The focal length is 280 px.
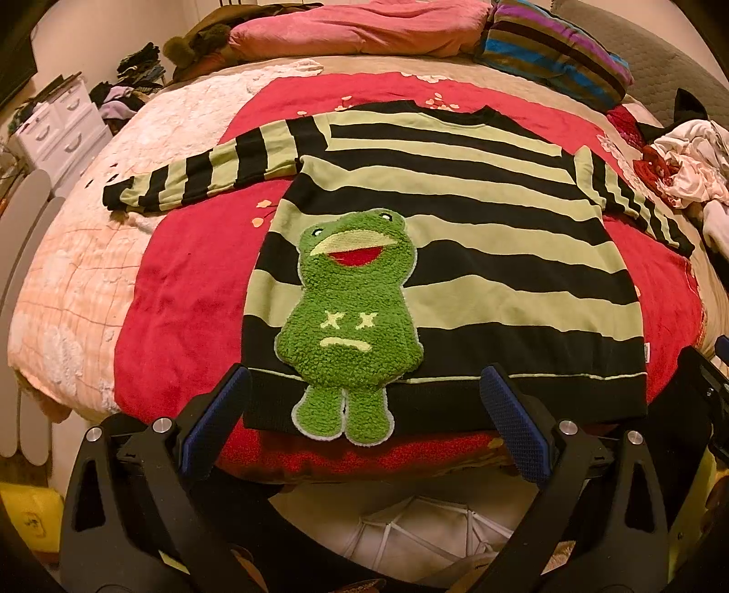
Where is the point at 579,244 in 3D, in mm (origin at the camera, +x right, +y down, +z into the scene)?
(254, -54, 257)

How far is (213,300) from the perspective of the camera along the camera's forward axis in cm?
22.7

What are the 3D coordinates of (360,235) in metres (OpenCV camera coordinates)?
(-0.003, -0.050, 0.254)

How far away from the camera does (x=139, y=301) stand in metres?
0.23

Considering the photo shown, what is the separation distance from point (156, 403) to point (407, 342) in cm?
22.4

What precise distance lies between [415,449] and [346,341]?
103 millimetres

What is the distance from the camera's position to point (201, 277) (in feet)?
0.78

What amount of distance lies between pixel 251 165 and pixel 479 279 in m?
0.32

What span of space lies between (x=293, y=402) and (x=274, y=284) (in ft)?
0.33

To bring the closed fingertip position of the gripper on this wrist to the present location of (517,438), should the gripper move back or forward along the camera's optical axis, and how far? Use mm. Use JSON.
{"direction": "back", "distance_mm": 58}

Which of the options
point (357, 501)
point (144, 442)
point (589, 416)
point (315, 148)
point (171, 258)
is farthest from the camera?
point (357, 501)

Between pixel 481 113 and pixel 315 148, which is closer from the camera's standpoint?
pixel 315 148

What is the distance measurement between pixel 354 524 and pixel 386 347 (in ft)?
2.02

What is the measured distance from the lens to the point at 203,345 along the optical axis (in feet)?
0.68

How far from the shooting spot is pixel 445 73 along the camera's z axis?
57.4cm

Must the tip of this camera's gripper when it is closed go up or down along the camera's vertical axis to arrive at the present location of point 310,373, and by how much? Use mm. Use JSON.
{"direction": "down", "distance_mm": 25}

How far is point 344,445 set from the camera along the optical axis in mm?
193

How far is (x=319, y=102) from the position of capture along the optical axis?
0.43m

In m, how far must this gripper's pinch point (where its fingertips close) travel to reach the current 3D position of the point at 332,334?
0.08

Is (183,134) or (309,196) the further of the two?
(183,134)

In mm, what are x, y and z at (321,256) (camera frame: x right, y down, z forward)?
(-37, -30, 243)

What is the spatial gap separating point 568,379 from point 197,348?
0.32 metres

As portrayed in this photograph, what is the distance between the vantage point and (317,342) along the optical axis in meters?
0.20

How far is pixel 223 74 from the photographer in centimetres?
65.5

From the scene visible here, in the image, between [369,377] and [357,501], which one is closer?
[369,377]

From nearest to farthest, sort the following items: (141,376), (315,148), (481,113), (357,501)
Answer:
(141,376) → (315,148) → (481,113) → (357,501)

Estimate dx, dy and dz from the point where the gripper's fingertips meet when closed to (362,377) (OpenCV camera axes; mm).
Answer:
(-1, 24, 55)
